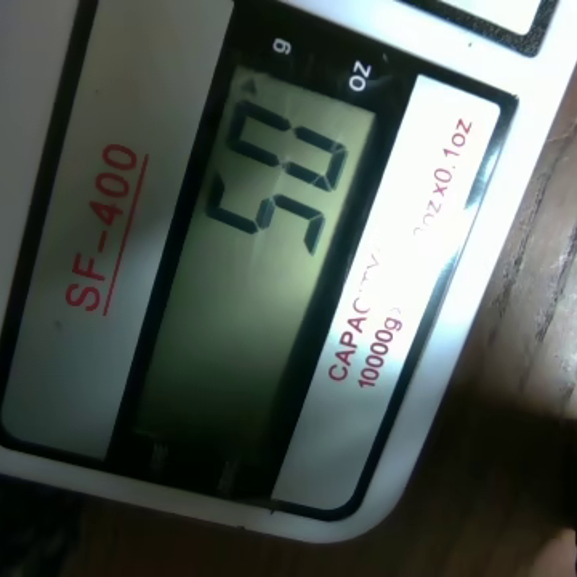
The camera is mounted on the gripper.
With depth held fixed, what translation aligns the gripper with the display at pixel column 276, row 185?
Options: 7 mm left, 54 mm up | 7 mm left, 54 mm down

7 mm left, 54 mm up

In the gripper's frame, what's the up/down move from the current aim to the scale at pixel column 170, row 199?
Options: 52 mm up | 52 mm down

52 mm up

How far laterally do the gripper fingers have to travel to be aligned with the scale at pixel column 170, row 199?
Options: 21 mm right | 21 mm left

21 mm left

